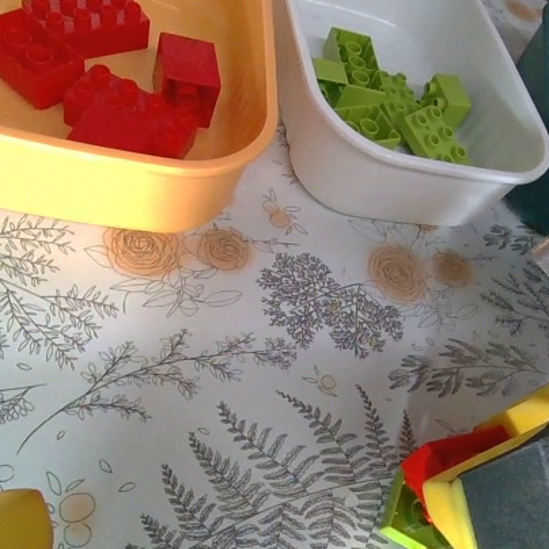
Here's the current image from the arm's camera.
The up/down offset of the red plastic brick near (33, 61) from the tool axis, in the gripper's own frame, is 2.9 inches up.
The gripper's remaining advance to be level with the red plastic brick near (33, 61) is 9.0 inches.
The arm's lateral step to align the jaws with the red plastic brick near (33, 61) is 5.5 inches left.
